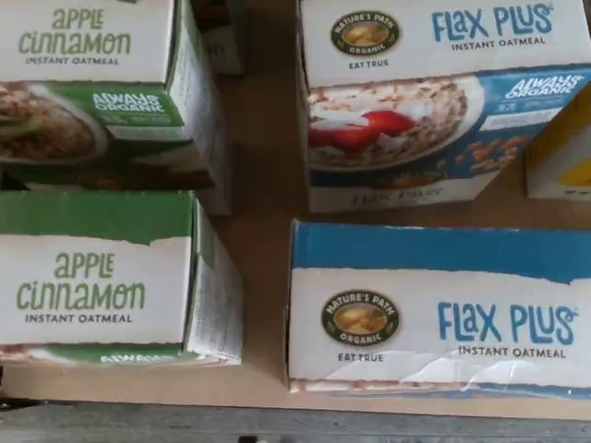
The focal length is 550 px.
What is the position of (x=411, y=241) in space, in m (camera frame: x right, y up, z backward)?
(0.042, -0.004, -0.218)

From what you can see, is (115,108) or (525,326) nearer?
(525,326)

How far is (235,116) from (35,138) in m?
0.186

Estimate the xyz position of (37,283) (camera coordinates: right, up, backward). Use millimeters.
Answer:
(-101, -20, -213)

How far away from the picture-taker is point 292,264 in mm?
216

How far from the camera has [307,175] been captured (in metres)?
0.348

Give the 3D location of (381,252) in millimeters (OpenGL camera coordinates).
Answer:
(31, -8, -216)

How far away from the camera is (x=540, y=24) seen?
0.241 metres

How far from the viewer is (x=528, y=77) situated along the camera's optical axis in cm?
23.8

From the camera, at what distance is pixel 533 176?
42.2cm

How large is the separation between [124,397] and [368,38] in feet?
0.991

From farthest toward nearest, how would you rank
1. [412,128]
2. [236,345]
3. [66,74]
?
[236,345], [412,128], [66,74]

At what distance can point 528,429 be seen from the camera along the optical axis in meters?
0.468

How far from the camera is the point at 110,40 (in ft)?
0.785

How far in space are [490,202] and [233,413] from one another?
0.896 ft

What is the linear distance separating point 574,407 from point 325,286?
0.283 m

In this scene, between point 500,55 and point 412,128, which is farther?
point 412,128

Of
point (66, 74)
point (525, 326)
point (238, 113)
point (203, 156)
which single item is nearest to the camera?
point (525, 326)

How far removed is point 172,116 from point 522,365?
18.1cm

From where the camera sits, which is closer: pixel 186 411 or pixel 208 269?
pixel 208 269

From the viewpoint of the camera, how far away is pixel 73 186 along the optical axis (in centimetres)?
35.5

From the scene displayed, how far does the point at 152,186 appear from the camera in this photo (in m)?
0.348

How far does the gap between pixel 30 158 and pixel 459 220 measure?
0.975 ft
